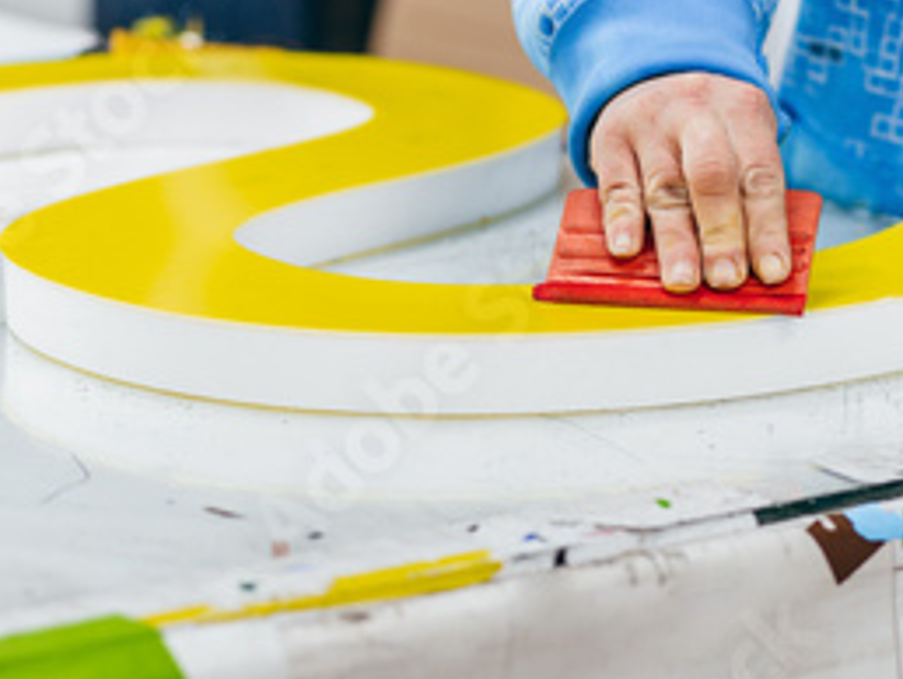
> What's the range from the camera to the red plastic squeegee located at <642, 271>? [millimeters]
1135 millimeters
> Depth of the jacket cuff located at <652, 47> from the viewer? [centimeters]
120.5 centimeters
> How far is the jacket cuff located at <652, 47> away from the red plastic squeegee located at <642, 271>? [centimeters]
11.7 centimeters
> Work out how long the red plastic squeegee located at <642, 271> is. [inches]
4.0 inches
